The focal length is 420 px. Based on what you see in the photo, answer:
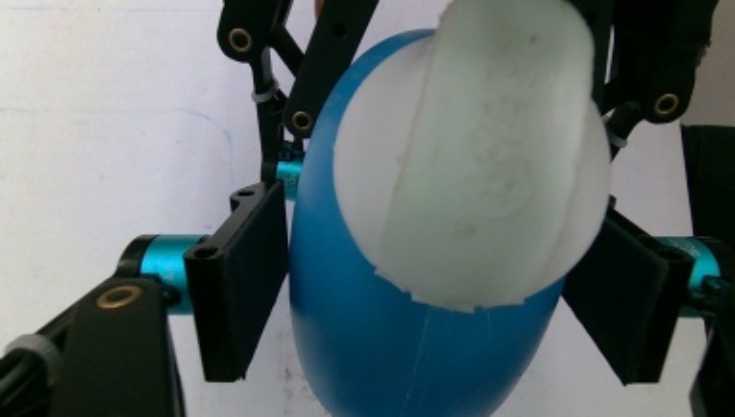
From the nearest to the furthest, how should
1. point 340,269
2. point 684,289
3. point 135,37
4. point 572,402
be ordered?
point 684,289
point 340,269
point 572,402
point 135,37

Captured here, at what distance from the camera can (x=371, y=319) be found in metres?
0.095

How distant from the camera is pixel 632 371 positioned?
0.076 m

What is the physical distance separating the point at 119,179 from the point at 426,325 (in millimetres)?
252

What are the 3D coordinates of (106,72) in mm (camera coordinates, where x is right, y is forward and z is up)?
(-172, 277, 90)

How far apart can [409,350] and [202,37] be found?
0.862 feet

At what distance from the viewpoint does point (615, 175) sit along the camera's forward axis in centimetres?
26.4

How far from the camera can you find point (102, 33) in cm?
27.9

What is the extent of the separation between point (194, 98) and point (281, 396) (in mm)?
197

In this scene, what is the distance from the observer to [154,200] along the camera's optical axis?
0.883 ft

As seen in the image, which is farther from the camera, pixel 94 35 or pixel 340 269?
pixel 94 35

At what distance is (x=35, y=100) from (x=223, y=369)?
0.291 metres

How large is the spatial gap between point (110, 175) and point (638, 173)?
341mm

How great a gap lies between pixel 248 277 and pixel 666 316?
78mm

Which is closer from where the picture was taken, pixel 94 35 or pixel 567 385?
pixel 567 385

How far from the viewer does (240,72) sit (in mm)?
275

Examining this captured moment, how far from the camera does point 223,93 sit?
10.79 inches

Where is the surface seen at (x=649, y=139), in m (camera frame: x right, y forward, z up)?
(0.185, 0.265, 0.045)

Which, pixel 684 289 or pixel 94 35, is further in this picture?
pixel 94 35

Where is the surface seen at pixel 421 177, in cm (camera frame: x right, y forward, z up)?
(0.7, 5.4, 0.4)

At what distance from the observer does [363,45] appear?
275 mm

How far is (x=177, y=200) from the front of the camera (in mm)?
269

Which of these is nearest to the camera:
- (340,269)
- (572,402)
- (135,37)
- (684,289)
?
(684,289)
